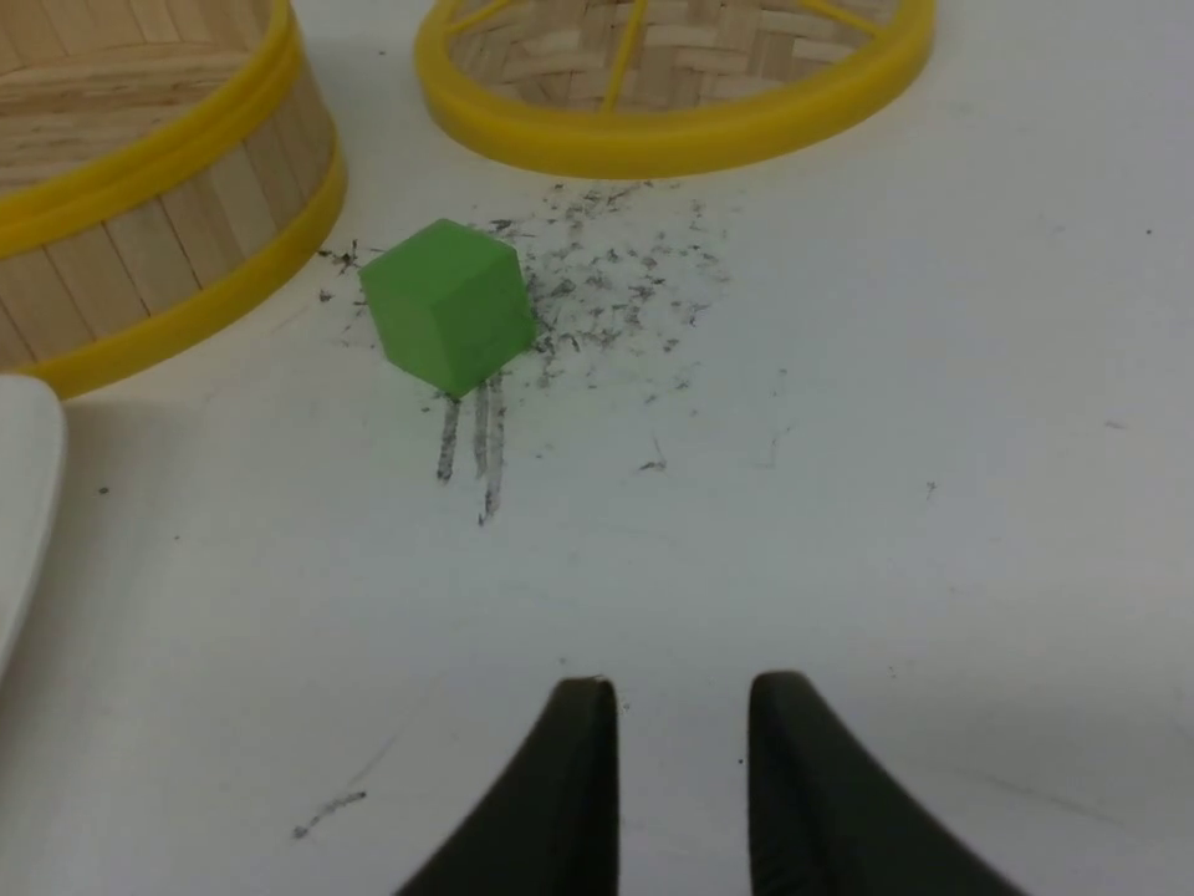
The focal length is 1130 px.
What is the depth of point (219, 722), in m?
0.258
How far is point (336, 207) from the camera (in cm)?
42.0
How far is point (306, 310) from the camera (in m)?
0.377
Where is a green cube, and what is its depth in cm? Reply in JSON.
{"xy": [444, 281], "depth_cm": 31.7}
